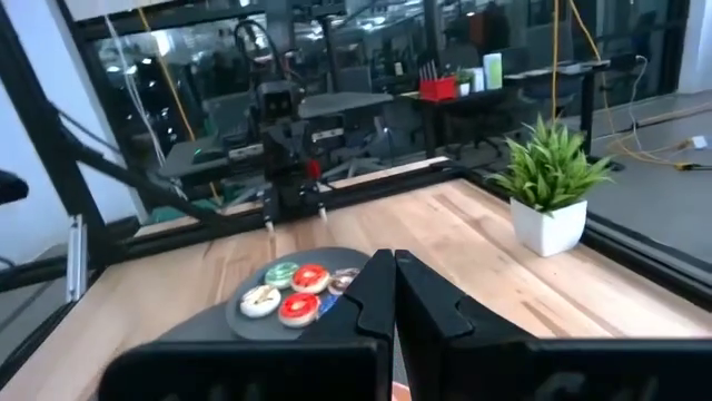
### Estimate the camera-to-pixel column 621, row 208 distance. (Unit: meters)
2.25 meters

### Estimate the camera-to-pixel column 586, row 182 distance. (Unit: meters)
0.41 meters

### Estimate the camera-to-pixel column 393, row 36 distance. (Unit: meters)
3.23 meters

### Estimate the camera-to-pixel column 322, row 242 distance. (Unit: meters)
0.61 meters

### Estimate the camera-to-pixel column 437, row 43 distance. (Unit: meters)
3.35 meters

